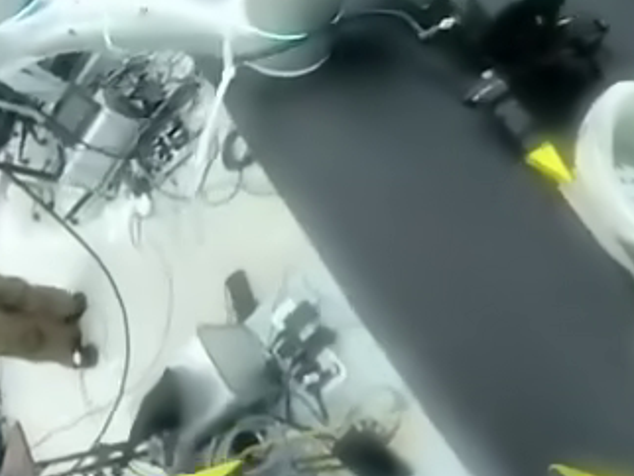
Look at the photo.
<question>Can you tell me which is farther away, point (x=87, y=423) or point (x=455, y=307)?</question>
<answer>point (x=87, y=423)</answer>
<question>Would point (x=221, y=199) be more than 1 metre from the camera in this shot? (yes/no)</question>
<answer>Yes</answer>
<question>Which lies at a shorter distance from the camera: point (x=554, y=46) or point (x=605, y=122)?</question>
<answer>point (x=605, y=122)</answer>
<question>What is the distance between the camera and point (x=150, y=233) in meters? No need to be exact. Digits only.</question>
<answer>1.7</answer>
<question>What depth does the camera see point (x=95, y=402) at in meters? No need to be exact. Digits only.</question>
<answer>1.8</answer>
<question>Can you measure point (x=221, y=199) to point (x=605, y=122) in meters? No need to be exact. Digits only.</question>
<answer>1.4</answer>
